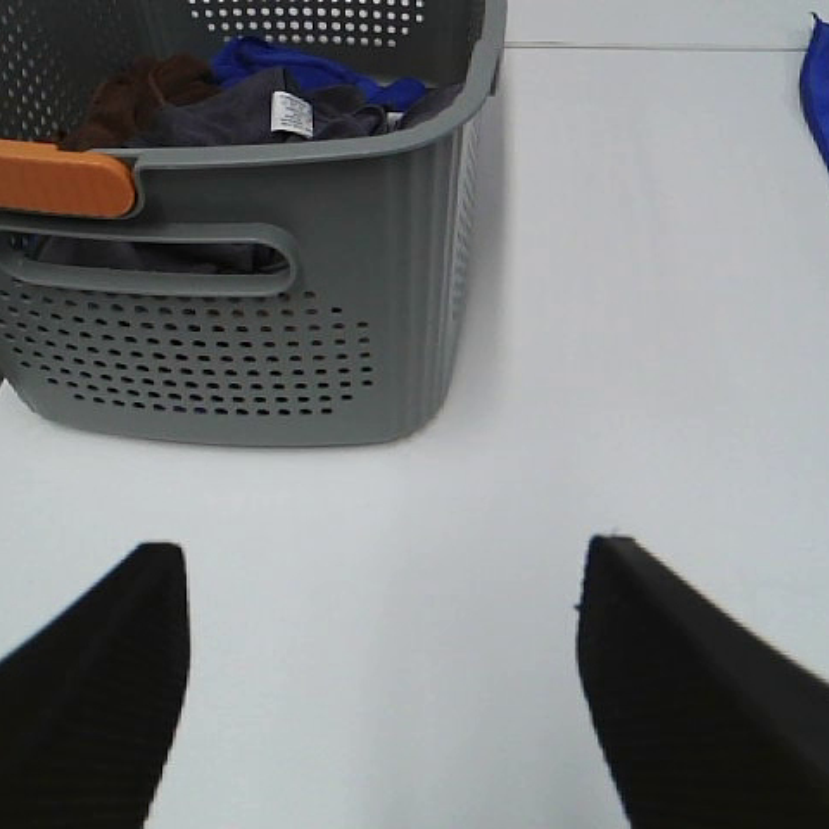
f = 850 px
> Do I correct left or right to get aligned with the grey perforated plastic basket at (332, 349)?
The answer is left.
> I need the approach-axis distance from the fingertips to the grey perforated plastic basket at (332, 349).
Around 0.248 metres forward.
